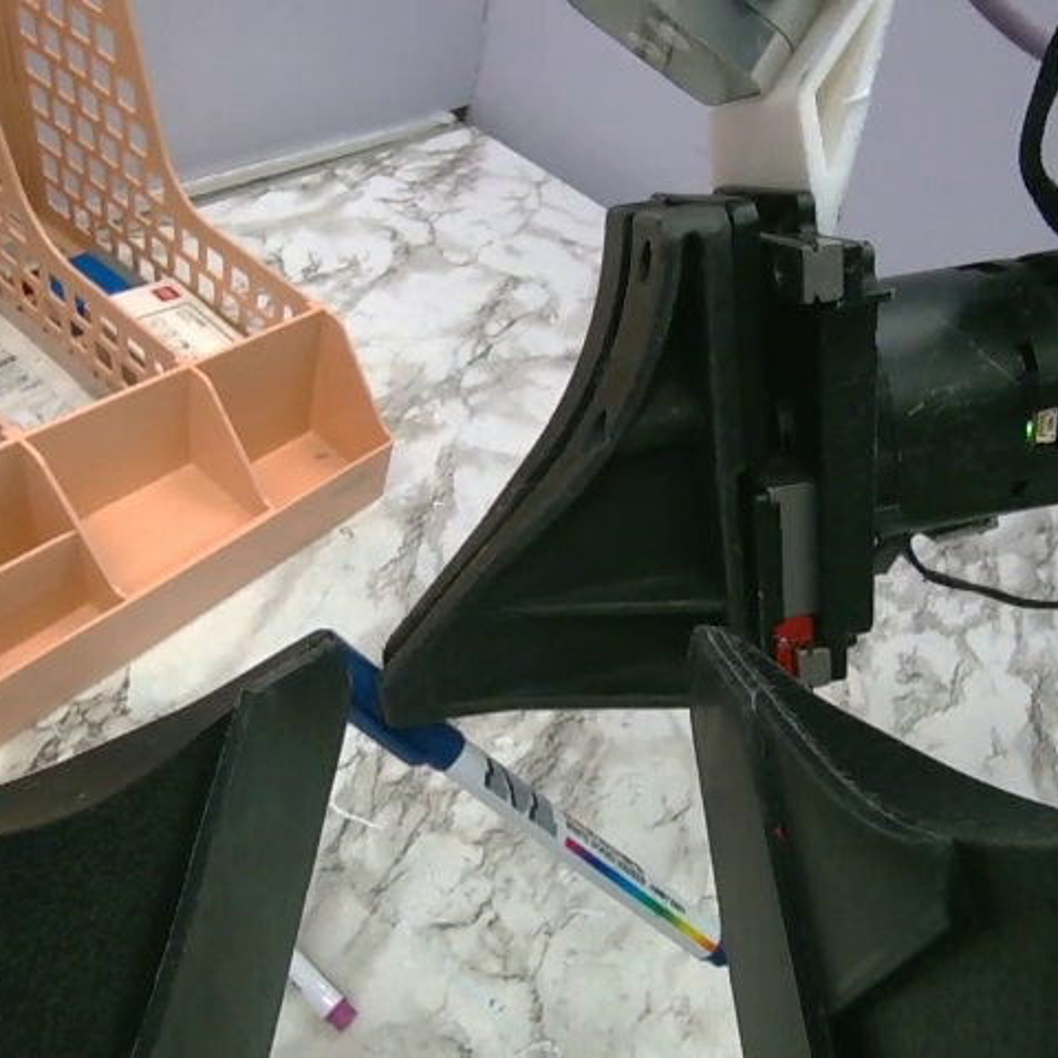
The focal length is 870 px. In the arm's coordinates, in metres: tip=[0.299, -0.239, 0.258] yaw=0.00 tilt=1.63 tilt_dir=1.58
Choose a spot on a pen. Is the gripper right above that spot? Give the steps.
Pen: pixel (439, 748)
Spot straight below the gripper: (366, 1027)
Error right in the image: about -0.004 m
Error up in the image: about 0.013 m
Image right, in the arm's axes = (cos(yaw), sin(yaw)) = (cos(0.00), sin(0.00)) = (1.000, 0.000)
Image up, in the arm's axes = (-sin(yaw), cos(yaw)) = (0.000, 1.000)
Move = error right * image right + error up * image up = -0.004 * (1.000, 0.000) + 0.013 * (0.000, 1.000) = (-0.004, 0.013) m
New position = tip + move = (0.299, -0.239) + (-0.004, 0.013) = (0.295, -0.226) m
Length of the move = sqrt((-0.004)^2 + 0.013^2) = 0.014 m
Lined up (within 0.02 m)? 0.014 < 0.02, so yes
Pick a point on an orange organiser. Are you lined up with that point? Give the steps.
Orange organiser: pixel (31, 556)
Spot straight below the gripper: (366, 1027)
Error right in the image: about -0.158 m
Error up in the image: about 0.141 m
Image right, in the arm's axes = (cos(yaw), sin(yaw)) = (cos(0.00), sin(0.00)) = (1.000, 0.000)
Image up, in the arm's axes = (-sin(yaw), cos(yaw)) = (0.000, 1.000)
Move = error right * image right + error up * image up = -0.158 * (1.000, 0.000) + 0.141 * (0.000, 1.000) = (-0.158, 0.141) m
New position = tip + move = (0.299, -0.239) + (-0.158, 0.141) = (0.141, -0.098) m
Length of the move = sqrt((-0.158)^2 + 0.141^2) = 0.212 m
Lined up (within 0.02 m)? 0.212 >= 0.02, so no
